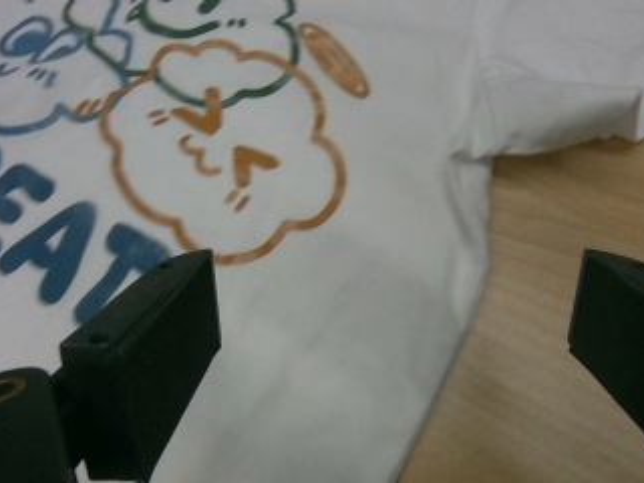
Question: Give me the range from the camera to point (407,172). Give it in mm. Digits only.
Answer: 165

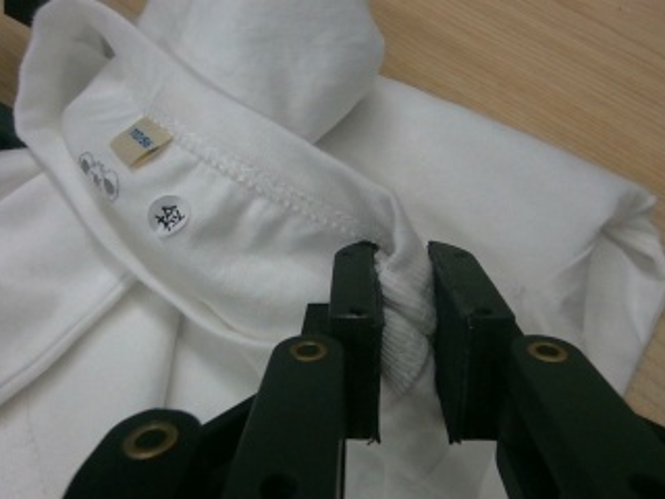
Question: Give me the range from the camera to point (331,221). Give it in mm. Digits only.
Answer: 104

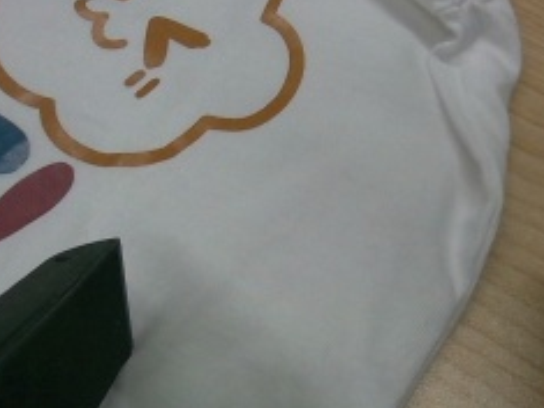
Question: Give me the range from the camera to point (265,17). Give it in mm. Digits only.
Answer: 142

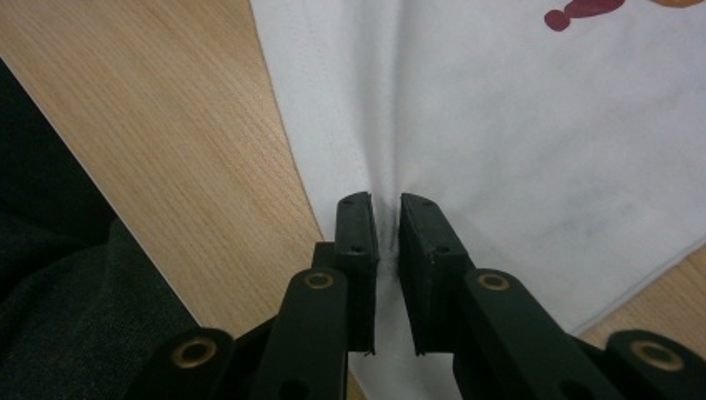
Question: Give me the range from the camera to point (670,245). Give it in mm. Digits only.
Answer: 119

